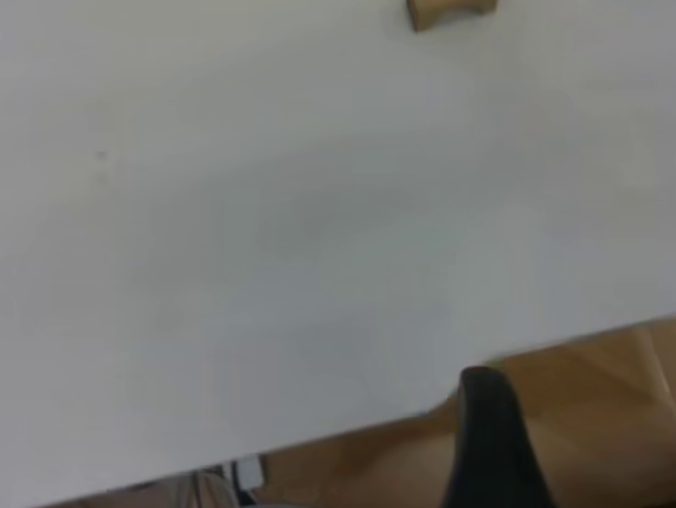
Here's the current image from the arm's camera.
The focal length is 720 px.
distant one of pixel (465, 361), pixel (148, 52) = Pixel (148, 52).
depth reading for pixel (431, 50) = 52.3 centimeters.
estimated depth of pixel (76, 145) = 52.3 centimeters.
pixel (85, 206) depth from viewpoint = 51.0 centimeters.
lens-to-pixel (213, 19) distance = 54.3 centimeters.
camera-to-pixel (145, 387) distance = 47.3 centimeters.
